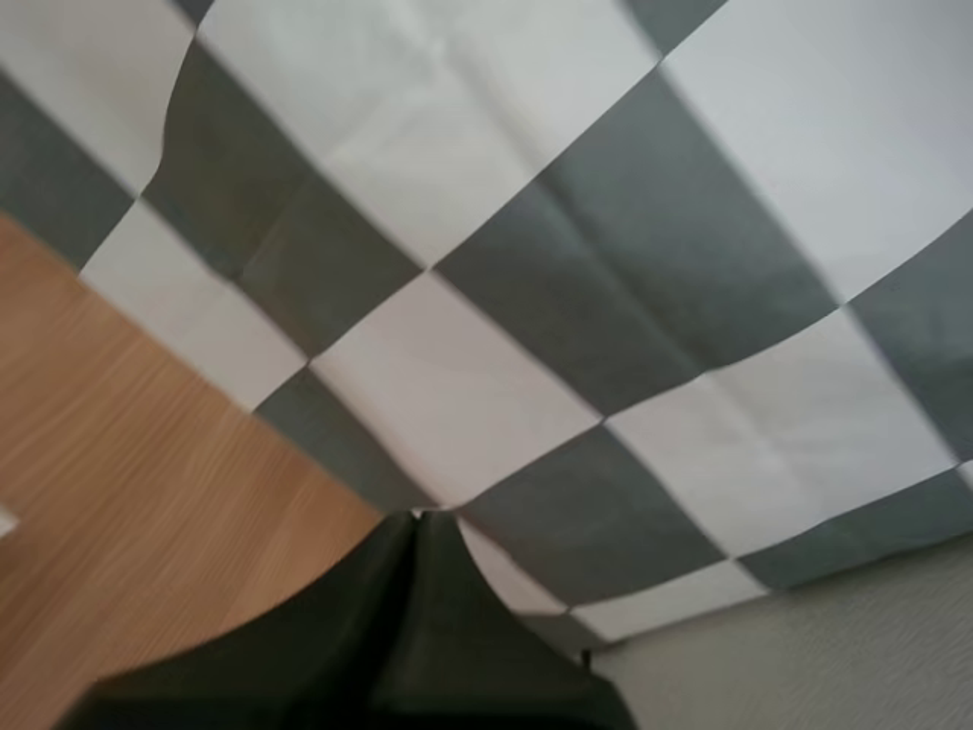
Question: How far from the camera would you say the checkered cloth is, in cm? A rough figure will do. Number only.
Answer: 32

